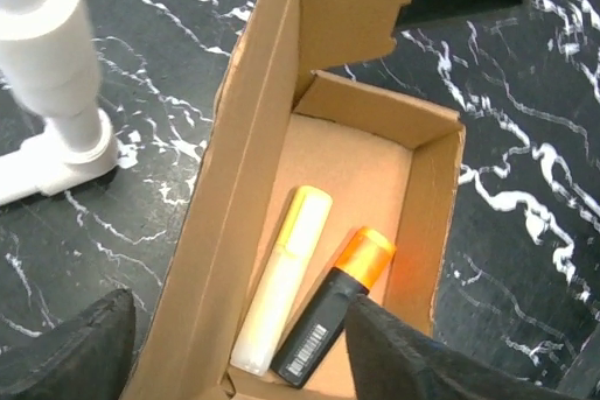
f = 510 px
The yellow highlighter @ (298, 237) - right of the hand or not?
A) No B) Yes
B)
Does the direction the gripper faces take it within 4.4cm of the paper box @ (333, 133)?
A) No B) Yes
A)
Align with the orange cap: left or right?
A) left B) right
B)
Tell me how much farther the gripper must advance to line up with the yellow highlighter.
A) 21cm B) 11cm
B)
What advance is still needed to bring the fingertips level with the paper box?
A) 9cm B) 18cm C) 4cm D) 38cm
B)
